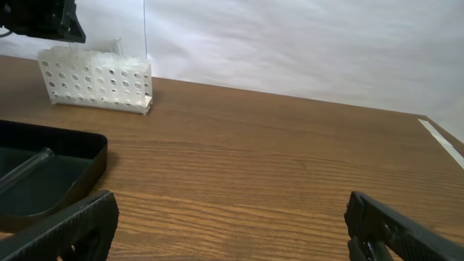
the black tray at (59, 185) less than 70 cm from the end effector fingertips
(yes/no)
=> Yes
